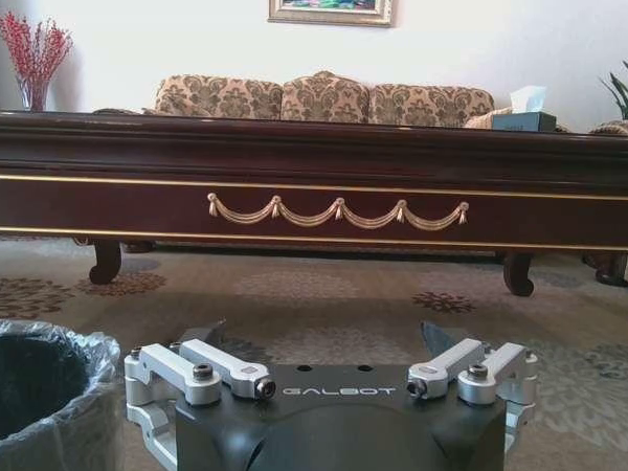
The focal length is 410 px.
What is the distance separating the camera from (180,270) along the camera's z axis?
1.649m

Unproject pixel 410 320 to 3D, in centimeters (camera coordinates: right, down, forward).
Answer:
(28.2, 24.9, 120.1)

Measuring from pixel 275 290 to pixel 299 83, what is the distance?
59.70 inches

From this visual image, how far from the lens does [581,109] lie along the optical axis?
2.735m

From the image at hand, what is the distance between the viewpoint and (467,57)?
2.676m

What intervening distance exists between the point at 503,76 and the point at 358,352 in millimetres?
2444

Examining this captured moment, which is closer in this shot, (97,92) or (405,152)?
(405,152)

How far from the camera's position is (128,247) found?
73.48 inches

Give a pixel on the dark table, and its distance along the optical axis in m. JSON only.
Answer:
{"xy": [320, 181], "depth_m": 0.701}

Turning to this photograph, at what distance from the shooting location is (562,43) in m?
2.675

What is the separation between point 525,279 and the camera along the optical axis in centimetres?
147.9

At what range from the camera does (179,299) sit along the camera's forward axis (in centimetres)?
130.3

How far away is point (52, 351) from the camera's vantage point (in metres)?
0.420

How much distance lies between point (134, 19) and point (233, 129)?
2.496 meters

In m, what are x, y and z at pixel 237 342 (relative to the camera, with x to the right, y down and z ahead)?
(-0.191, 0.267, 1.013)

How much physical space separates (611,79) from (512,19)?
0.728 metres

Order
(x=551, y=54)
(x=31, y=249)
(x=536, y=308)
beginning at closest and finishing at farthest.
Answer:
(x=536, y=308) → (x=31, y=249) → (x=551, y=54)

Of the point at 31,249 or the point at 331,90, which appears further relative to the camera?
the point at 331,90
